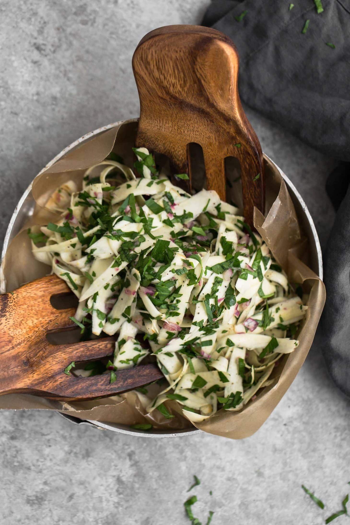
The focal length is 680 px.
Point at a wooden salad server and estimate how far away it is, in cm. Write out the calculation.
Pixel: (196, 107)
Opposite edges: (159, 28), (252, 225)
Apparent size = √((252 - 159)² + (225 - 28)²) = 218 px
True size ≈ 17.0 cm
Depth = focal length · true size / apparent size = 680 · 17.0 / 218 = 53.0 cm
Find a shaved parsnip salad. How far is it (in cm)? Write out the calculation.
Pixel: (171, 284)
Opposite edges: (66, 183), (270, 380)
Apparent size = √((270 - 66)² + (380 - 183)²) = 284 px
True size ≈ 23.0 cm
Depth = focal length · true size / apparent size = 680 · 23.0 / 284 = 55.1 cm
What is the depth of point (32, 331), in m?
0.537
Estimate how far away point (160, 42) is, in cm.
51.0
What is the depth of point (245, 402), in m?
0.550
